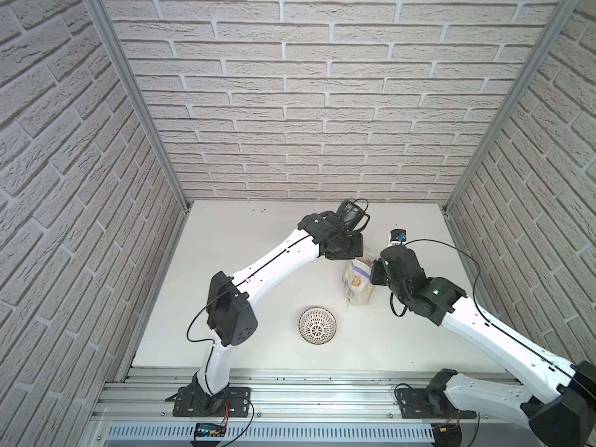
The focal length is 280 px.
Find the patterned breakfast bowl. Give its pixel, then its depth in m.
(317, 325), 0.879 m
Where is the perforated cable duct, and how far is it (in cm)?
(182, 431), 71.2 cm
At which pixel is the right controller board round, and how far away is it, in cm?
(448, 437), 70.3 cm
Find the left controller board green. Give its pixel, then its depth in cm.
(203, 429), 73.3 cm
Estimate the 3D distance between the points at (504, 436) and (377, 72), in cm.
105.6
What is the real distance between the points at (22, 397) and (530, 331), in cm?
125.6
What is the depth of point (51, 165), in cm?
59.2
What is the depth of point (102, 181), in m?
0.748
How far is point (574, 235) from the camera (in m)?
0.683
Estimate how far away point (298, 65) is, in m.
0.821
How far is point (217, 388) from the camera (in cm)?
63.1
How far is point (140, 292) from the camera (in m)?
0.941
